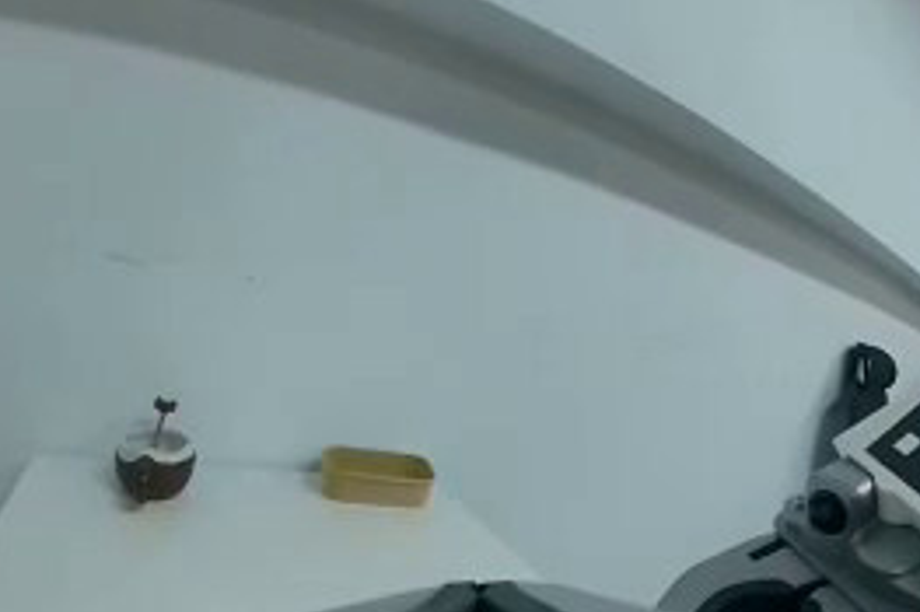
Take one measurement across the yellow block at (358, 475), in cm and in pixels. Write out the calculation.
True size ≈ 17.8 cm
Endpoints: (312, 470), (430, 484)
Size in the image = sqrt((430 - 312)^2 + (484 - 470)^2) = 119 px
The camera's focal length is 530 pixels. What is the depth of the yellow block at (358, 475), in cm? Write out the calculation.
Depth = focal length * true size / size in the image = 530 * 17.8 / 119 = 79.3 cm
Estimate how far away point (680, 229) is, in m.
1.187
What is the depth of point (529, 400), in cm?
102.7
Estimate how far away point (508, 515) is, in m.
1.047
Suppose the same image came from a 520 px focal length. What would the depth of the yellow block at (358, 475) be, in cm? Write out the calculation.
Depth = focal length * true size / size in the image = 520 * 17.8 / 119 = 77.8 cm
